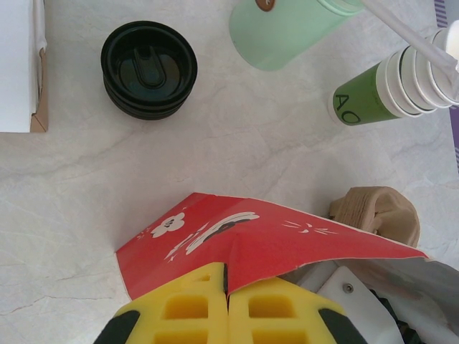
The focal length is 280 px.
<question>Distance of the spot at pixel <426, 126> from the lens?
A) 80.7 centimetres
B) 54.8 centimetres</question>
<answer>B) 54.8 centimetres</answer>
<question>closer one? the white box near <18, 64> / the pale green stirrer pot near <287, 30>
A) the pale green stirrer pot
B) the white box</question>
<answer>B) the white box</answer>
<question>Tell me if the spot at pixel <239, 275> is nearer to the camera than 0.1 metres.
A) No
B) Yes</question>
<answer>B) Yes</answer>
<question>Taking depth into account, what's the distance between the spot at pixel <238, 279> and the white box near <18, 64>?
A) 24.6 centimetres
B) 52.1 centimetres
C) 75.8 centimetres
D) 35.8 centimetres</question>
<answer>A) 24.6 centimetres</answer>
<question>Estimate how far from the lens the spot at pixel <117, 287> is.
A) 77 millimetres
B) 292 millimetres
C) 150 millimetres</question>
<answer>B) 292 millimetres</answer>
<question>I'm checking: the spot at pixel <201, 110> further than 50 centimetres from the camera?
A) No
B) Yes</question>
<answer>A) No</answer>
